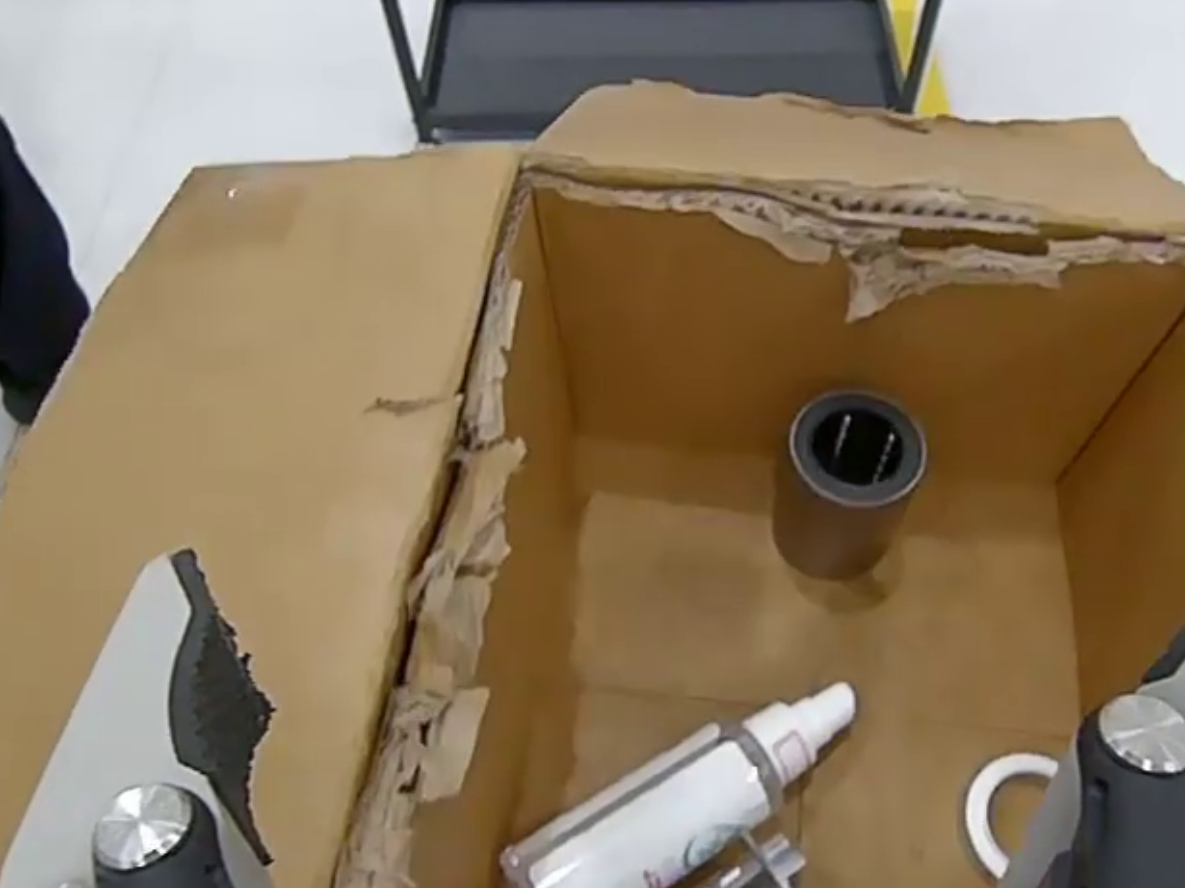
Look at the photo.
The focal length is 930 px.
What's the black cylinder at (852, 465)'s width?
A. 142 millimetres B. 49 millimetres C. 83 millimetres D. 243 millimetres
B. 49 millimetres
